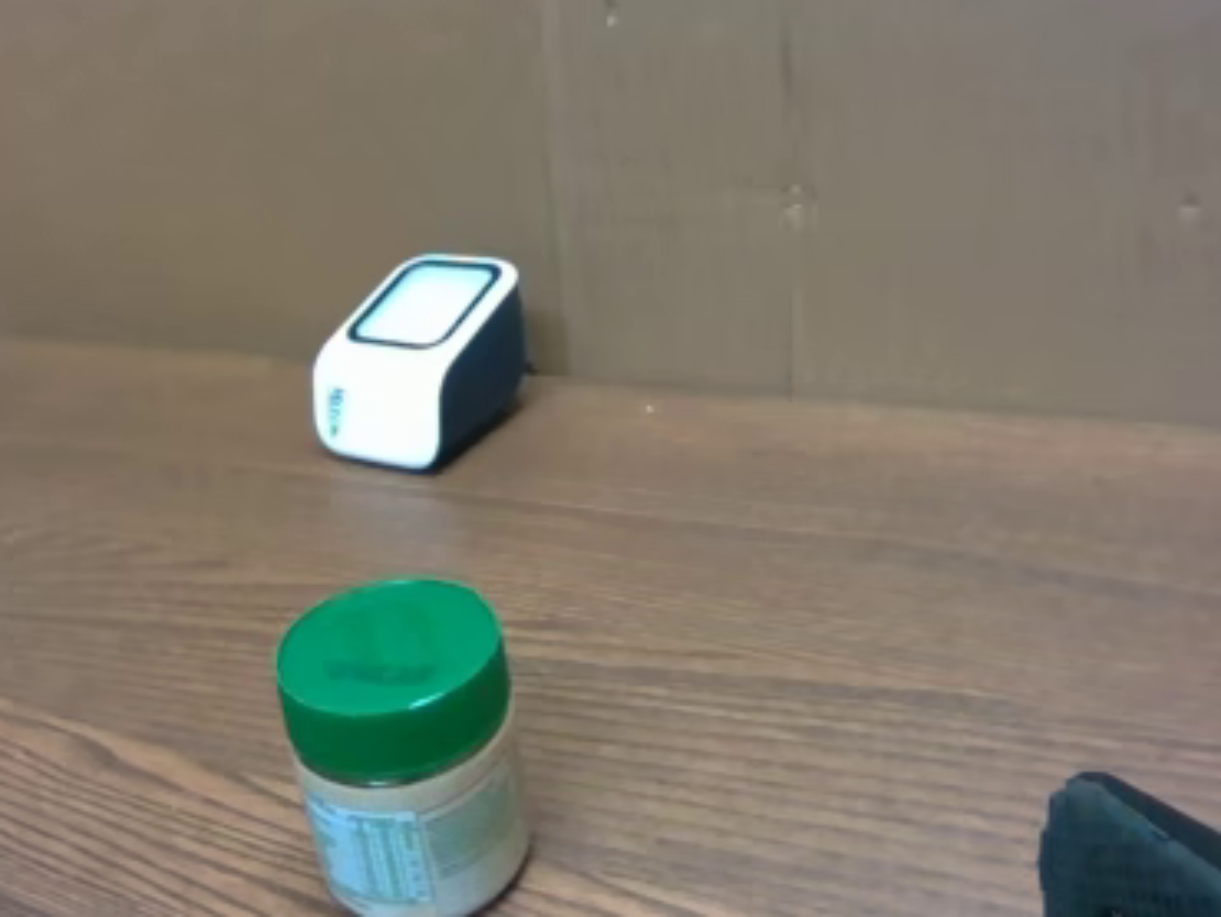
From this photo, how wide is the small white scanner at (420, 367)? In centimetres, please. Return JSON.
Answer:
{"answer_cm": 12.5}
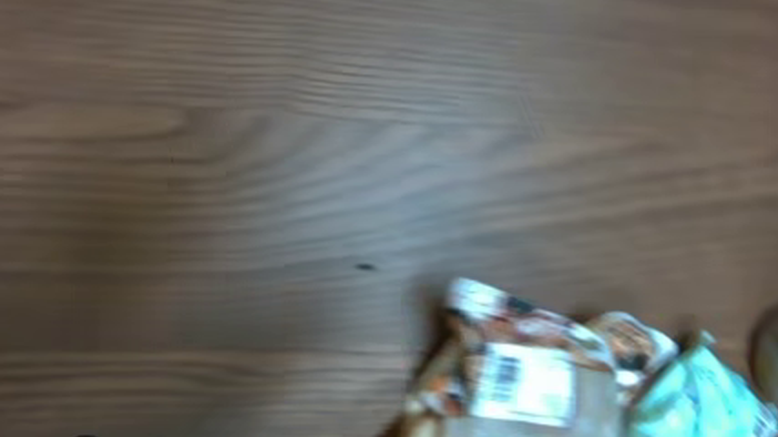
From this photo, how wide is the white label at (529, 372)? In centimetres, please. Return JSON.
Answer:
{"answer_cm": 3.7}
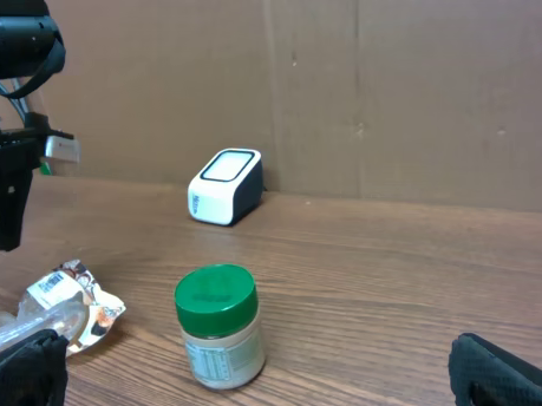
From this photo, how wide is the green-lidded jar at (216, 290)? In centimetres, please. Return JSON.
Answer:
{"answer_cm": 6.1}
